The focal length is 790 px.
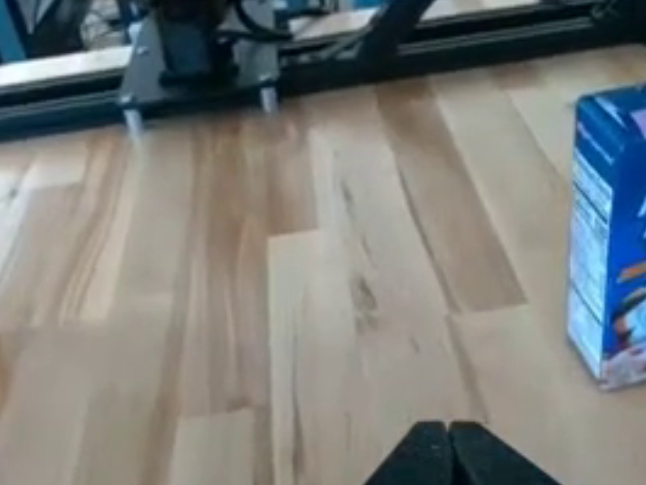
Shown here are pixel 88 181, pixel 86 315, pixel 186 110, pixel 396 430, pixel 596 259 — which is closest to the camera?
pixel 596 259

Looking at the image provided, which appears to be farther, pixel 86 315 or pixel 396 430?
pixel 86 315

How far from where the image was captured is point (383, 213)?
48.8cm

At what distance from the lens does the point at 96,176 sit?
0.59m

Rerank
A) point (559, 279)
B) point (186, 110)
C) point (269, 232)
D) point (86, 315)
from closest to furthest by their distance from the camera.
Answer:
point (559, 279), point (86, 315), point (269, 232), point (186, 110)

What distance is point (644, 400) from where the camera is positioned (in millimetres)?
328

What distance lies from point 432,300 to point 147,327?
0.15 metres

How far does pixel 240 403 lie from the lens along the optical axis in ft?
1.21

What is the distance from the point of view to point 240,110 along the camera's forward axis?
652 mm

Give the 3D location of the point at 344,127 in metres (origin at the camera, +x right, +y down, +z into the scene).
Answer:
(0.017, -0.083, 0.596)

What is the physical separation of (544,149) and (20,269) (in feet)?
1.12

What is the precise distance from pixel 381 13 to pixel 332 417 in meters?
0.39

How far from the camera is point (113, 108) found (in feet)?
2.17

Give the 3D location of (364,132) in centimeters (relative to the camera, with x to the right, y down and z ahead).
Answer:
(3.1, -7.9, 58.7)

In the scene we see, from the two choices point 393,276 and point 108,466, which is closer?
point 108,466

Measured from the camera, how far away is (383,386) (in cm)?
36.2

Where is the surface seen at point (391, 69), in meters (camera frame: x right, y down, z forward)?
(0.057, -0.139, 0.655)

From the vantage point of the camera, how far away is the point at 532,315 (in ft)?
1.27

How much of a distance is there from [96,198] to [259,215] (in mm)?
127

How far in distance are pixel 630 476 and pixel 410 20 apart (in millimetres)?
433

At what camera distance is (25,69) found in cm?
78.9

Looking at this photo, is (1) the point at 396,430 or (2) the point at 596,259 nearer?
(2) the point at 596,259

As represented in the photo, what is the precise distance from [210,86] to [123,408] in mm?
335
